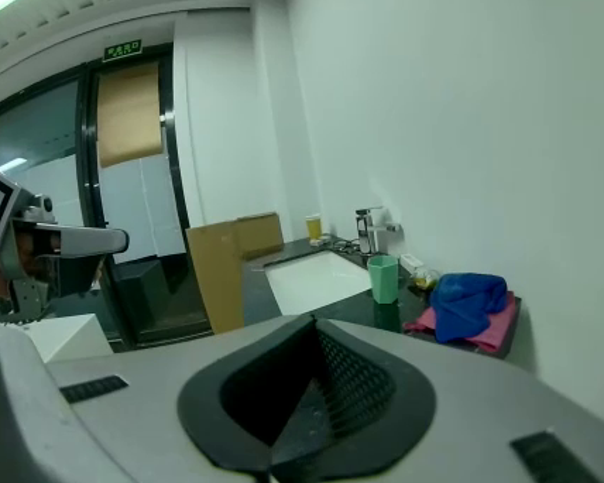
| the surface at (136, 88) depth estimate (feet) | 4 |
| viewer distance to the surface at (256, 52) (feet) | 4 |
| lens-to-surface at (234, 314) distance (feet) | 5 |
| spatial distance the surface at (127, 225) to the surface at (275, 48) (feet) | 6 |
